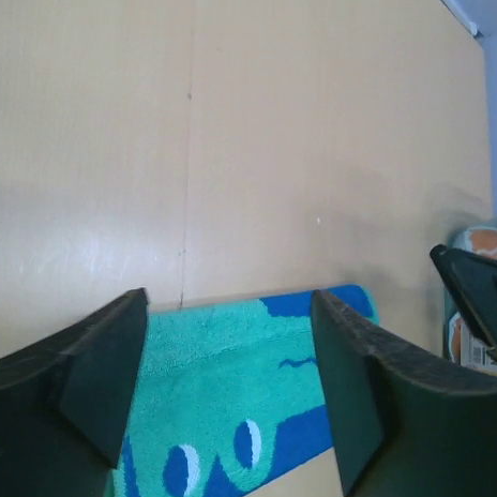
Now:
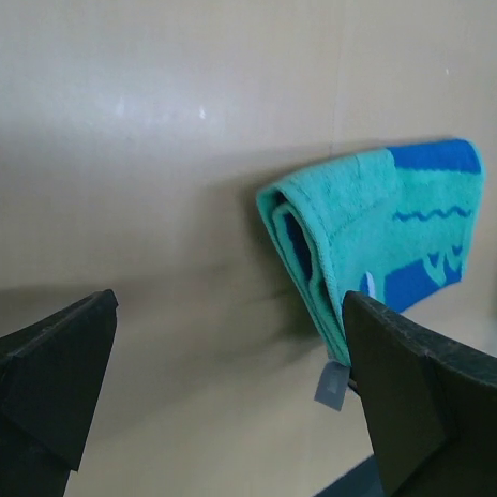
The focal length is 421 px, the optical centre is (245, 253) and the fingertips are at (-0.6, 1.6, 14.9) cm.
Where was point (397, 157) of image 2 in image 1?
[271, 306]
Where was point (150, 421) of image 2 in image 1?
out of view
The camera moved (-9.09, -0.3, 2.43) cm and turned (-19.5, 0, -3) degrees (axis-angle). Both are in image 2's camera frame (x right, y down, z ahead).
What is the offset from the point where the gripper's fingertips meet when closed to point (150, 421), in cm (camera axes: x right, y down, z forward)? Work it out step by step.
In image 1: out of view, so can't triangulate
Depth ≈ 20.7 cm
Right of the camera = (x − centre x) × depth ÷ focal length = (150 − 245) × 20.7 ÷ 421 = -4.7 cm
Down from the camera = (y − centre y) × depth ÷ focal length = (421 − 253) × 20.7 ÷ 421 = 8.3 cm
Offset = (right, down, depth) − fingertips = (-4.7, 8.3, 20.7) − (-0.6, 1.6, 14.9) = (-4.1, 6.7, 5.8) cm
Between the fingers? no
